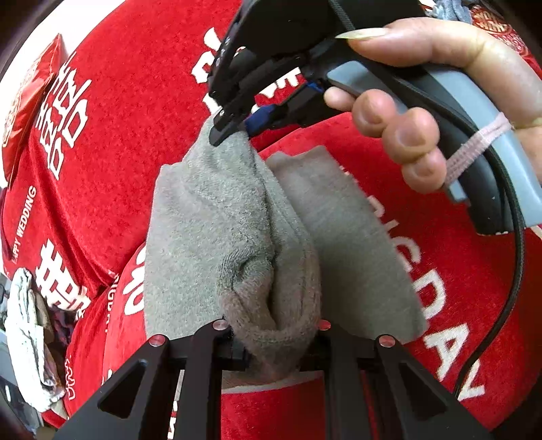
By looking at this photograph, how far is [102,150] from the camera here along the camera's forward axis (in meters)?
0.283

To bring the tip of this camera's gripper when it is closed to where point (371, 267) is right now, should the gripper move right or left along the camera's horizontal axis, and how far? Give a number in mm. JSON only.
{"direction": "right", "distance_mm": 69}

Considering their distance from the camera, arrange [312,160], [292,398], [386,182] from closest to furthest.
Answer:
[292,398] < [386,182] < [312,160]

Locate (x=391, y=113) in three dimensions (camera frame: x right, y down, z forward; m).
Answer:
(0.043, -0.043, 0.058)

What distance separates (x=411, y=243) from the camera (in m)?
0.139

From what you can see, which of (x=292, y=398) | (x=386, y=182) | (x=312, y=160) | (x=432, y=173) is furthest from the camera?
(x=312, y=160)

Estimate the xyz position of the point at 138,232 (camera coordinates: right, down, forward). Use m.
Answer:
(-0.308, 0.004, 0.408)

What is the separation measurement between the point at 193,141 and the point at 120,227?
25.5 cm

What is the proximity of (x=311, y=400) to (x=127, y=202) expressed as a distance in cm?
43.7

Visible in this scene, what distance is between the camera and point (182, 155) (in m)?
0.329

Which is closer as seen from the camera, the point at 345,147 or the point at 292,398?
the point at 292,398

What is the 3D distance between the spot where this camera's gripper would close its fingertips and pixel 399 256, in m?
0.099

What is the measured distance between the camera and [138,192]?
0.342 metres

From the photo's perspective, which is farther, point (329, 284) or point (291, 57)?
point (329, 284)

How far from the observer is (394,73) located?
53 mm

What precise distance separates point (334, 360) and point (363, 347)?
0.71 inches

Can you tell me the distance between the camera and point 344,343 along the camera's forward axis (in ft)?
0.225

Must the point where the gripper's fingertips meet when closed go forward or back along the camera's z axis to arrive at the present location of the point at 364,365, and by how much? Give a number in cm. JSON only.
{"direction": "back", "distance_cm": 6.6}

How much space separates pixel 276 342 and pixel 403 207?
0.524 ft

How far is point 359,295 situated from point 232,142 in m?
0.150

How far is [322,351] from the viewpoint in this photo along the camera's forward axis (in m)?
0.072

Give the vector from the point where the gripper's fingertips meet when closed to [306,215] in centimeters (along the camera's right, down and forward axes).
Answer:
(3.1, -4.9, 5.7)

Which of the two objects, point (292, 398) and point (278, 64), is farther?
point (292, 398)

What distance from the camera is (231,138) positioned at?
15.9cm

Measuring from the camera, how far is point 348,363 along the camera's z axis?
2.27 inches

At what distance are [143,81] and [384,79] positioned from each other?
39.2cm

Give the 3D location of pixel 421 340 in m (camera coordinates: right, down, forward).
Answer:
(0.099, 0.073, 0.099)
